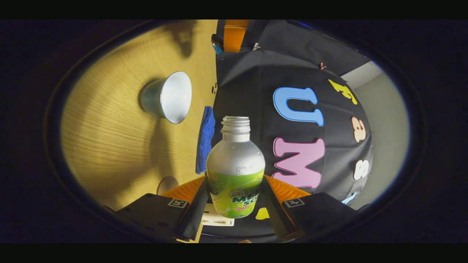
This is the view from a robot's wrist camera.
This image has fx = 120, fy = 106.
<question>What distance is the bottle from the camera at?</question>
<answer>10.6 cm</answer>
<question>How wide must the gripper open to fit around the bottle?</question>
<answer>5.8 cm</answer>
